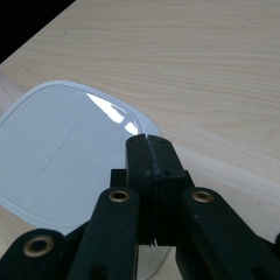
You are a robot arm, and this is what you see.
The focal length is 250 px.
**Question:** What's the depth to the surface at x=89, y=80? No need to be exact.
**Answer:** 386 millimeters.

**Question:** What's the depth to the surface at x=241, y=70? No need to be exact.
**Answer:** 300 millimeters.

**Question:** What's the depth to the surface at x=49, y=28? No need to be exact.
**Answer:** 581 millimeters.

**Question:** What's the depth to the surface at x=196, y=229? No need to be exact.
**Answer:** 62 millimeters.

**Question:** What's the depth to the surface at x=227, y=14? No need to be exact.
**Answer:** 381 millimeters.

**Question:** What's the depth to the surface at x=205, y=12? No need to be exact.
**Answer:** 406 millimeters.

**Question:** what is distance of the surface at x=107, y=58 to the camera
No need to be exact.
**Answer:** 411 millimeters.

